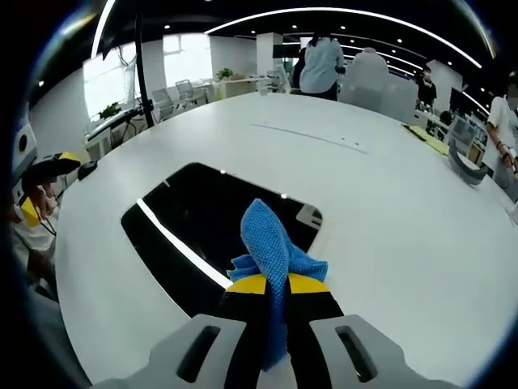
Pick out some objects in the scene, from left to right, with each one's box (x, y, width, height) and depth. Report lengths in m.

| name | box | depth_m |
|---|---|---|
| black glass panel | [121, 164, 201, 153] | 0.190 |
| office chair | [152, 88, 24, 34] | 2.079 |
| office chair | [176, 79, 18, 21] | 3.026 |
| green potted plant | [216, 68, 18, 13] | 3.281 |
| office chair | [276, 65, 16, 29] | 1.934 |

